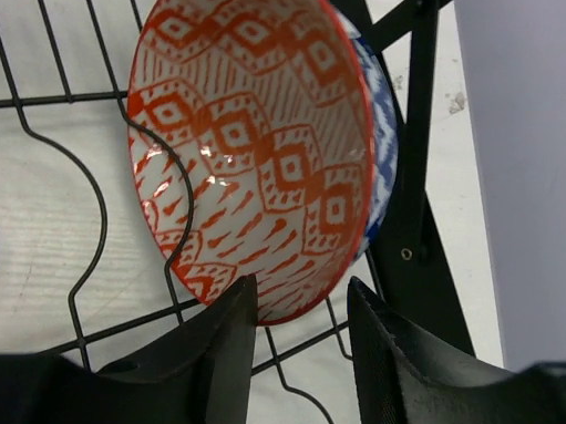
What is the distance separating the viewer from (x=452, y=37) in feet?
1.145

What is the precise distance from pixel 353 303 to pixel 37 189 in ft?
0.440

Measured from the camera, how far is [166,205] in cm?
18.4

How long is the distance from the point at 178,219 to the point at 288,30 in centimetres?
8.8

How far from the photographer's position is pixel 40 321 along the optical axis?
0.168 meters

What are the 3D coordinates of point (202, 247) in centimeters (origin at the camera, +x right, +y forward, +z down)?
(-3.2, 17.5, 1.4)

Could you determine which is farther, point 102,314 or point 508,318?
point 508,318

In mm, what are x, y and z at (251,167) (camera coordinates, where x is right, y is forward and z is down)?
(-12, 169, -17)

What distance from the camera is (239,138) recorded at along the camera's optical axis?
0.170 meters

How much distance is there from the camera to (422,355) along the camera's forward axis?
0.247ft

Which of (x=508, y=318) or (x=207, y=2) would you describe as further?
(x=508, y=318)

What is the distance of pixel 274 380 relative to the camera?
0.681ft

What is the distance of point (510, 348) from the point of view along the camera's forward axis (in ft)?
1.107

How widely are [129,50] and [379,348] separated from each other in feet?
0.592

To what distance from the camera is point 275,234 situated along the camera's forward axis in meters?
0.158

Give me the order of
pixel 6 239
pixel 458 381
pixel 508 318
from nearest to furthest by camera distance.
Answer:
pixel 458 381 → pixel 6 239 → pixel 508 318

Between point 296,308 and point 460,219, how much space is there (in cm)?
21.9

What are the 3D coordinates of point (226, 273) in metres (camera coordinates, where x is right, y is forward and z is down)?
(-0.021, 0.165, 0.023)

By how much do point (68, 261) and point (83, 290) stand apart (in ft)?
0.043

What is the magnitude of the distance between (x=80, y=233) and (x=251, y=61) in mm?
98

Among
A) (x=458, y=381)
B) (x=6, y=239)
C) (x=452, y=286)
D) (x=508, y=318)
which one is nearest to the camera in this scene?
(x=458, y=381)

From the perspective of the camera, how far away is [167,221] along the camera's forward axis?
184 mm

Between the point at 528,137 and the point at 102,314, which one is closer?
the point at 102,314
